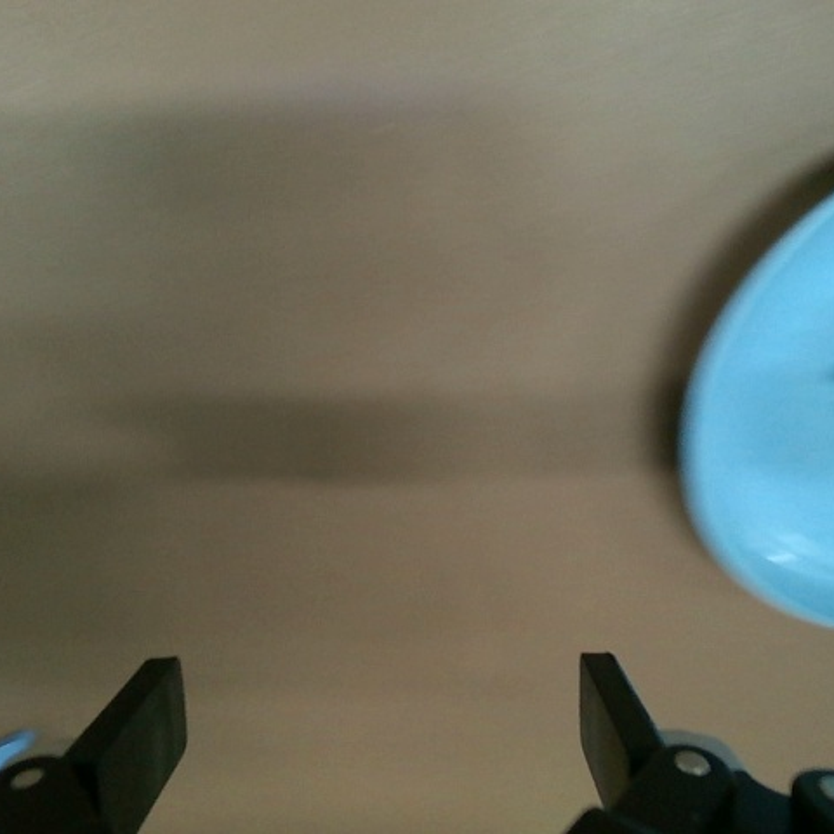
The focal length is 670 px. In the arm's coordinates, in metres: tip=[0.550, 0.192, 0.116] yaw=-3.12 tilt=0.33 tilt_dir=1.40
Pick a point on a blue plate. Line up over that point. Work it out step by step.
Blue plate: at (831, 421)
Going straight down, the gripper lands at: (416, 443)
Error right in the image ≈ 0.159 m
Error up in the image ≈ 0.014 m
Image right, in the arm's axes = (cos(yaw), sin(yaw)) = (cos(-3.12), sin(-3.12)) = (-1.000, -0.022)
Image up, in the arm's axes = (-sin(yaw), cos(yaw)) = (0.022, -1.000)
Move = error right × image right + error up × image up = 0.159 × (-1.000, -0.022) + 0.014 × (0.022, -1.000) = (-0.159, -0.017) m
Target = tip + move = (0.550, 0.192) + (-0.159, -0.017) = (0.391, 0.175) m
Length of the move = √((-0.159)² + (-0.017)²) = 0.160 m
Lined up already (within 0.02 m)? 0.160 ≥ 0.02, so no
